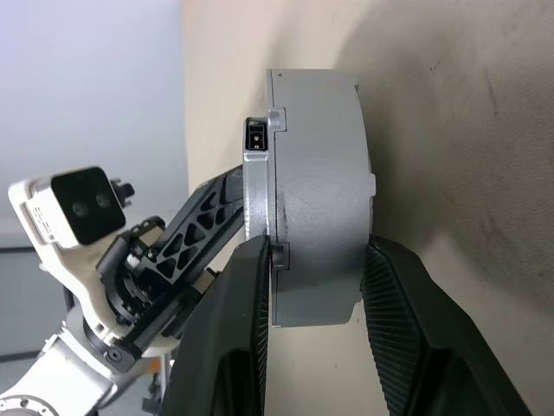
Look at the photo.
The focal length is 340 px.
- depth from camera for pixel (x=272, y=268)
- I'd say 9.2 centimeters.
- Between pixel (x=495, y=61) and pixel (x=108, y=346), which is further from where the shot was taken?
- pixel (x=108, y=346)
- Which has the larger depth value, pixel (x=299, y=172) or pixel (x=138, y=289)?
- Pixel (x=138, y=289), by depth.
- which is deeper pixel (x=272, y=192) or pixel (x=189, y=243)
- I'd go with pixel (x=189, y=243).
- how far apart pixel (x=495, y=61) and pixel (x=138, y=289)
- It's about 16.2 centimeters.
